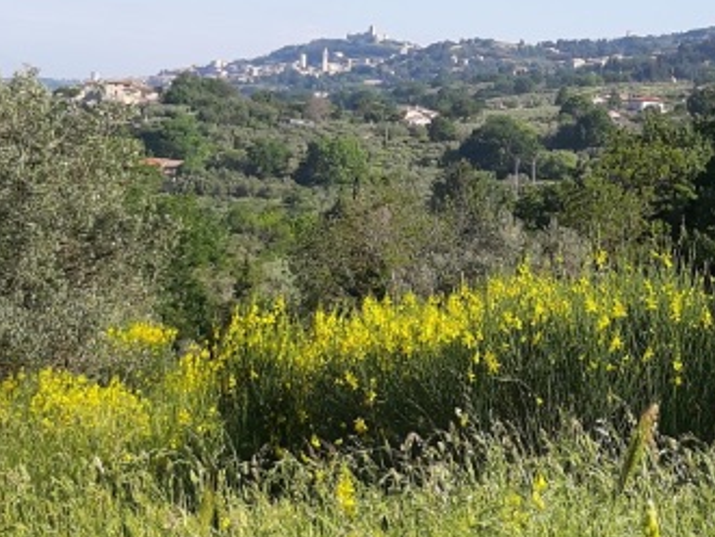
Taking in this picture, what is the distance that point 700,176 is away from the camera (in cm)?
3012

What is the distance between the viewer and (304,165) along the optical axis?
247 feet

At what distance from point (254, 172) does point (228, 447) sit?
232ft

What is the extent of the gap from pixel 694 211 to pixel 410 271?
12430 millimetres

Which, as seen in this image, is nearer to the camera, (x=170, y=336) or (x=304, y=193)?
(x=170, y=336)

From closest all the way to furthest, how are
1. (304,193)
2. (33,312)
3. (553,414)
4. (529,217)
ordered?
(553,414)
(33,312)
(529,217)
(304,193)

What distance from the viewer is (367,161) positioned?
72.3 m

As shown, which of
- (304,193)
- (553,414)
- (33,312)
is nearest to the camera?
(553,414)

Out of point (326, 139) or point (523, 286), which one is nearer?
point (523, 286)

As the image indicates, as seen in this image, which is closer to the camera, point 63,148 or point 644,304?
point 644,304

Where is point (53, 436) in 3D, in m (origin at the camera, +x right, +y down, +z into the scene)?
(-1.70, 0.95, 6.90)

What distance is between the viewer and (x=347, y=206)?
79.6ft

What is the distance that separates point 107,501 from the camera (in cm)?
480

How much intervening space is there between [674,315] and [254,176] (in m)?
70.7

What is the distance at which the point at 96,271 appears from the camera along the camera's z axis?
1328cm

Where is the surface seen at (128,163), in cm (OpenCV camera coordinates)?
(-255, -118, 1380)

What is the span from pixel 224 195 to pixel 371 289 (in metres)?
46.6

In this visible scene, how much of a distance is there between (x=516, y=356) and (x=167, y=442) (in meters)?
2.03

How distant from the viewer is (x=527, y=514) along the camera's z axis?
349cm

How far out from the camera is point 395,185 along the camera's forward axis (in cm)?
2498

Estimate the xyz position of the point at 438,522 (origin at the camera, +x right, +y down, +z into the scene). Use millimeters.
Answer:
(243, 761, 3509)

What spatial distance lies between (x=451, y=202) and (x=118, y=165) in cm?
1405

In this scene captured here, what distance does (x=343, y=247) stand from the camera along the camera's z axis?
907 inches
